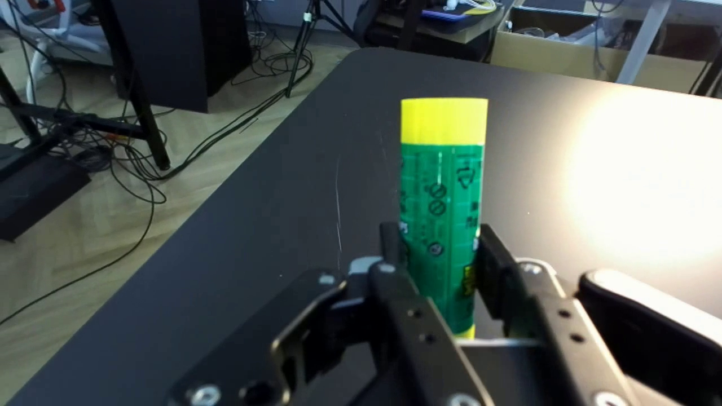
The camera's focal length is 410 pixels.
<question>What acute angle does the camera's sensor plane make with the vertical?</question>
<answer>42 deg</answer>
